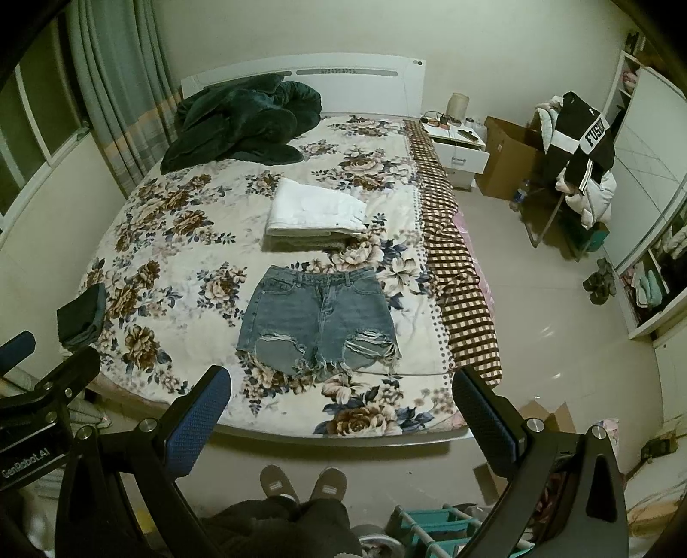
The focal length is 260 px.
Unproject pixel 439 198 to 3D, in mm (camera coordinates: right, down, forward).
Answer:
(421, -401, 1042)

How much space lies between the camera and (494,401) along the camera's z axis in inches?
3.59

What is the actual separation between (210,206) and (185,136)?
645mm

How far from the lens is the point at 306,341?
2.328ft

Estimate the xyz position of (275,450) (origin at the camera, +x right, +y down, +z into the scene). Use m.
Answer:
(-0.280, 0.666, 0.940)

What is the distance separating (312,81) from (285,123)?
0.649 m

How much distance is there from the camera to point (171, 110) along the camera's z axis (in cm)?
135.6

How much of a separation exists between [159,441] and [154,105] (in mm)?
2185

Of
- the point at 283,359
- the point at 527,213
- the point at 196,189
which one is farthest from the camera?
the point at 527,213

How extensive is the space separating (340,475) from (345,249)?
88.4cm

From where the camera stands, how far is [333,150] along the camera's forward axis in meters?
1.250

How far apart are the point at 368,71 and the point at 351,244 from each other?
142.4cm

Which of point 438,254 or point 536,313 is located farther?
point 536,313

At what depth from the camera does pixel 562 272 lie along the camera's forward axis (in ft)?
4.890

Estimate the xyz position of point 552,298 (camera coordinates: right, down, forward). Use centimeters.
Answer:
(141.2, 4.7, 136.9)

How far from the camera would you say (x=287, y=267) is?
2.746 ft

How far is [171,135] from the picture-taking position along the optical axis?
1.471m

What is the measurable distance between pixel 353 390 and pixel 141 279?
0.875 m

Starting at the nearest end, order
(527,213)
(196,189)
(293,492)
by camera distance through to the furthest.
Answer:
(293,492) → (196,189) → (527,213)

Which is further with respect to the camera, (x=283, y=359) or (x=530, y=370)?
(x=530, y=370)

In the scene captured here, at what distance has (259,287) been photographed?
79.0 cm

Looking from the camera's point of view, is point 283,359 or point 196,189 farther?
point 196,189

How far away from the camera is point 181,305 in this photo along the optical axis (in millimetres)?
756
